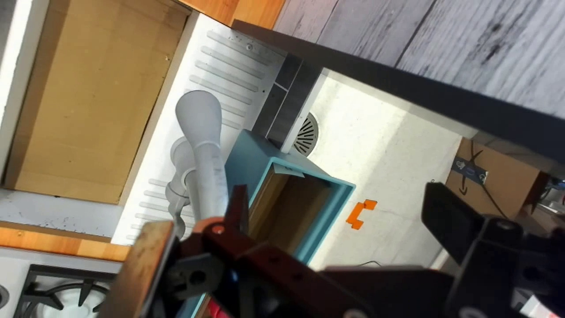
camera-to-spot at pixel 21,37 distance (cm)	33
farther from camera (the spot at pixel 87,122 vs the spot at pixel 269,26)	spot at pixel 87,122
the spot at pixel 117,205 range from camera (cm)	52
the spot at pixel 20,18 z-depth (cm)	32
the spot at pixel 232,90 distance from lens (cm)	41
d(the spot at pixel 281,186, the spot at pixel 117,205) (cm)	30
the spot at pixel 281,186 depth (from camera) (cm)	38
